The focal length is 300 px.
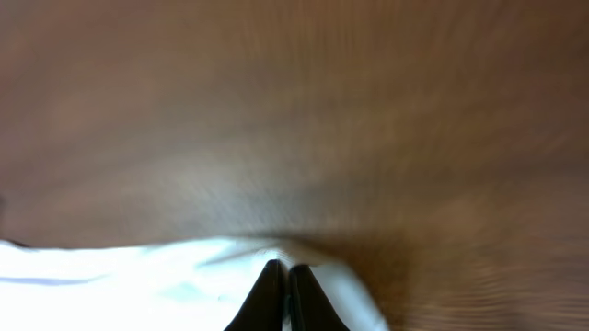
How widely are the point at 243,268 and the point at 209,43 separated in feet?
0.492

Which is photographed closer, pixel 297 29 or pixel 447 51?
pixel 447 51

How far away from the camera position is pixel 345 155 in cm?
14.9

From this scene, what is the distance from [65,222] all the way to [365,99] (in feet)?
0.885

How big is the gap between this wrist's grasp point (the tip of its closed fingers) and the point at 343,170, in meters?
0.068

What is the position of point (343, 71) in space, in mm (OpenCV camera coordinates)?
(27, -49, 156)

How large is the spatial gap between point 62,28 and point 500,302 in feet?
1.399

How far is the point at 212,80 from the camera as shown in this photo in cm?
19.9

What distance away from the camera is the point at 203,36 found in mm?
209

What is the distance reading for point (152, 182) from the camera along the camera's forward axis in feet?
0.695

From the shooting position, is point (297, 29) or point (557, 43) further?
point (297, 29)

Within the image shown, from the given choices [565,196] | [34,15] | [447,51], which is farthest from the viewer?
[34,15]

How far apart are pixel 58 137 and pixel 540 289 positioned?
1.204 feet

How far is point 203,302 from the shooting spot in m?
0.176

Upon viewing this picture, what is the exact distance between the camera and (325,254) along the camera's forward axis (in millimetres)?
147

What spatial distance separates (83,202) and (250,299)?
0.246 m

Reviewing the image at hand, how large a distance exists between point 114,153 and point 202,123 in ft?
0.307

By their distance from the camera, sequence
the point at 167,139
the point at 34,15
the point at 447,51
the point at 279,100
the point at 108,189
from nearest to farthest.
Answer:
1. the point at 447,51
2. the point at 279,100
3. the point at 167,139
4. the point at 108,189
5. the point at 34,15

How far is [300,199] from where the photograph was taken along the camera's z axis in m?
0.157

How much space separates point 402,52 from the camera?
143 millimetres

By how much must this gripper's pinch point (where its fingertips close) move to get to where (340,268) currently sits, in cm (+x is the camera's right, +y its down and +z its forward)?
(2.3, 1.4, 4.6)

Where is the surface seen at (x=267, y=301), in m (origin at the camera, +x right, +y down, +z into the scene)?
(-0.005, 0.030, 0.066)

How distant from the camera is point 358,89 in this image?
0.151 metres

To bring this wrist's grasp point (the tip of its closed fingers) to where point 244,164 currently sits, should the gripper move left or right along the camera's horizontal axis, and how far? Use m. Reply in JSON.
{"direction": "left", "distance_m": 0.028}

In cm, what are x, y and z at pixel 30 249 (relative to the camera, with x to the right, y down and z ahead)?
(-24.5, 8.0, 27.8)

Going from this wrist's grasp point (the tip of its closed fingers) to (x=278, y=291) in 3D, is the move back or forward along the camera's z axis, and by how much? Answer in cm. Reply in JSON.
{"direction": "back", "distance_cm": 2.1}

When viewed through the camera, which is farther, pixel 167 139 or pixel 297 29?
pixel 167 139
